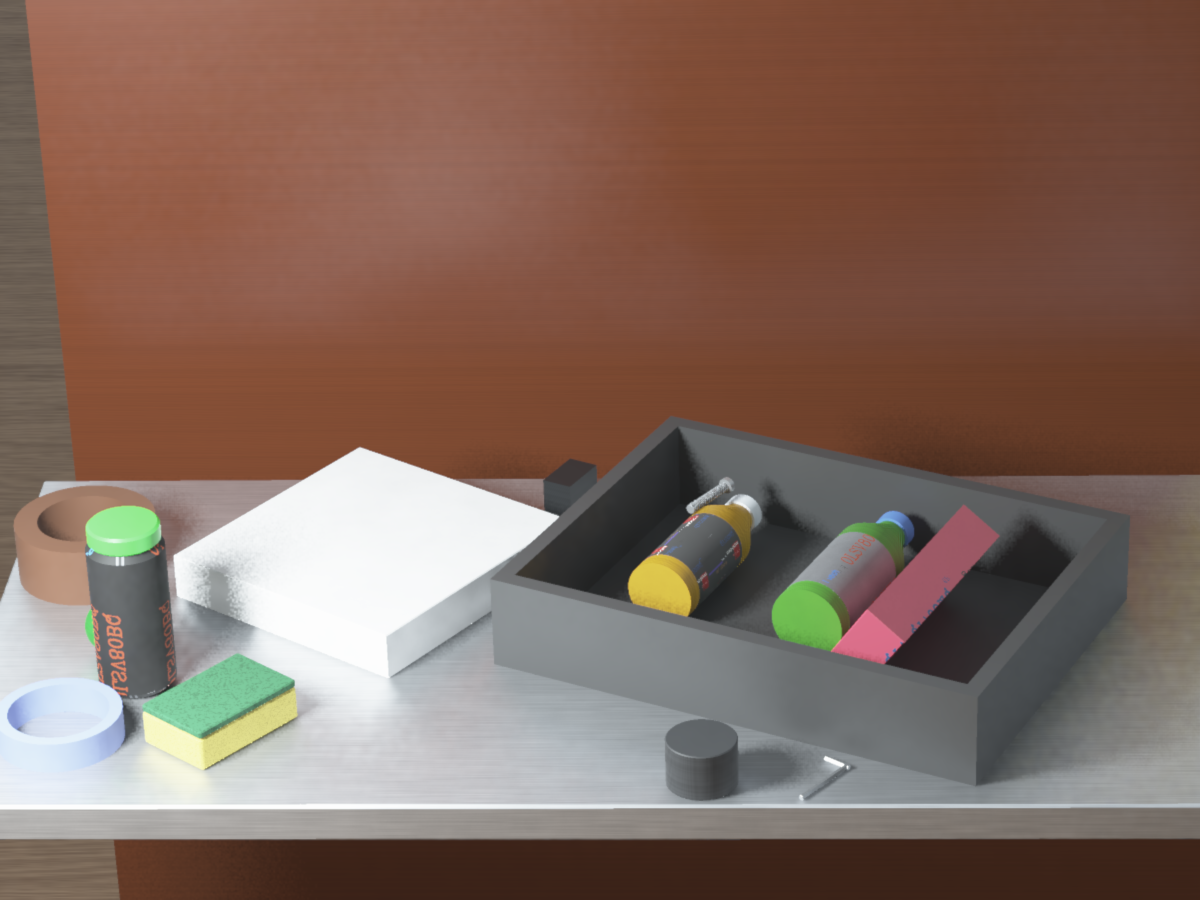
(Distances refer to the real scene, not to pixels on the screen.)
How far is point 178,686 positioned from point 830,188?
76.4cm

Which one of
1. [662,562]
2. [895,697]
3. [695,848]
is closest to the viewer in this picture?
[895,697]

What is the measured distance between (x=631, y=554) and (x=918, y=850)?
63.1cm

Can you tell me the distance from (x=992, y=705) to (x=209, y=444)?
0.916 m

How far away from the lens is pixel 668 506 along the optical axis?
308.5 centimetres

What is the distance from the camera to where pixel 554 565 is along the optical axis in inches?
114.85

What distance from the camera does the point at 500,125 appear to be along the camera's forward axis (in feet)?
10.489

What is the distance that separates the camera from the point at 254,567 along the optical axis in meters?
2.956

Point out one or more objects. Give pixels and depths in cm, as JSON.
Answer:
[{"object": "jar", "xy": [130, 601], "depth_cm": 281.4}]

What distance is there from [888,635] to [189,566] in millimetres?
576

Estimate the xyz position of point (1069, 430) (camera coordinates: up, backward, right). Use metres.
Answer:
(0.017, -3.309, 0.413)

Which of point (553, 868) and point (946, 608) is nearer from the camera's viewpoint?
point (946, 608)

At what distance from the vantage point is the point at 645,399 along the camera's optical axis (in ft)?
10.866

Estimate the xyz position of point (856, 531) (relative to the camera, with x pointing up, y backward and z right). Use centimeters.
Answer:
(-6.3, -292.6, 19.9)

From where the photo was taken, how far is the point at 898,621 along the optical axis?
2.775 metres

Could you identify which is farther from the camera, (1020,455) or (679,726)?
(1020,455)

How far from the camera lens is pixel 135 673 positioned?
9.326ft

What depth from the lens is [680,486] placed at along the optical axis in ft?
10.157
